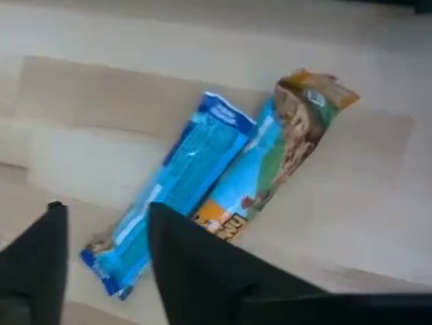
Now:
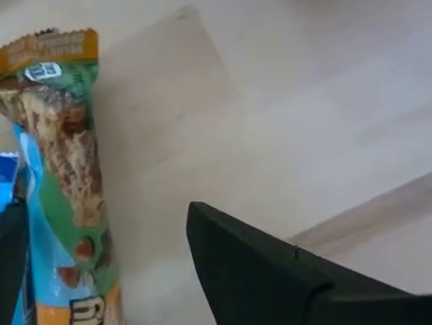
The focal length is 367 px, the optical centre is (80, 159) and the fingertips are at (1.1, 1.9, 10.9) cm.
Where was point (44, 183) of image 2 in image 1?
[270, 152]
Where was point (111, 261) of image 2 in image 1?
[262, 209]
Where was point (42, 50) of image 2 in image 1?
[324, 86]
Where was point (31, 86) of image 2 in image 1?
[307, 102]
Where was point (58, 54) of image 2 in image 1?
[329, 94]
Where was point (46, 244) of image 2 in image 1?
[243, 179]
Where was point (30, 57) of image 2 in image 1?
[316, 86]
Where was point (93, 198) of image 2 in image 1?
[287, 176]
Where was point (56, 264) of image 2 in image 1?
[246, 194]
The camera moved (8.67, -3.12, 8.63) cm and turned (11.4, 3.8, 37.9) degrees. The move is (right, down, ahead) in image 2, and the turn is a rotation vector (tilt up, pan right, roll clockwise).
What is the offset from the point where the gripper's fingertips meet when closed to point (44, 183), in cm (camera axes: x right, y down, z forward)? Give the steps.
Same point in image 1: (270, 152)
Lens distortion: small
With the camera's turn undone = (270, 152) rotated by (-11.4, -3.8, -37.9) degrees = (220, 116)
Parallax in x = 220 - 44 = 176 px
Pixels from centre = 220 - 80 = 140 px
Depth = (focal length * move right - pixels from centre * move ahead) / parallax = (367 * 8.67 - 140 * 8.63) / 176 = (3181.89 - 1208.2) / 176 = 1973.69 / 176 = 11.2 cm
Right of the camera = (x - centre x) * depth / focal length = (44 - 80) * 11.2 / 367 = -1.1 cm
Down from the camera = (y - centre y) * depth / focal length = (183 - 159) * 11.2 / 367 = 0.7 cm
Offset = (right, down, depth) - fingertips = (-1.1, 0.7, 11.2) - (1.1, 1.9, 10.9) = (-2.2, -1.2, 0.3) cm
Is that point where the fingertips would close? maybe
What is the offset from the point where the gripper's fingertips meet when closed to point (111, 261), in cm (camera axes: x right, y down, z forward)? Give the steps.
Same point in image 1: (262, 209)
Lens distortion: small
With the camera's turn undone = (262, 209) rotated by (-11.4, -3.8, -37.9) degrees = (252, 163)
Parallax in x = 252 - 111 = 141 px
Pixels from centre = 252 - 80 = 172 px
Depth = (focal length * move right - pixels from centre * move ahead) / parallax = (367 * 8.67 - 172 * 8.63) / 141 = (3181.89 - 1484.36) / 141 = 1697.53 / 141 = 12.0 cm
Right of the camera = (x - centre x) * depth / focal length = (111 - 80) * 12.0 / 367 = 1.0 cm
Down from the camera = (y - centre y) * depth / focal length = (261 - 159) * 12.0 / 367 = 3.3 cm
Offset = (right, down, depth) - fingertips = (1.0, 3.3, 12.0) - (1.1, 1.9, 10.9) = (-0.1, 1.4, 1.1) cm
Is that point where the fingertips would close? no
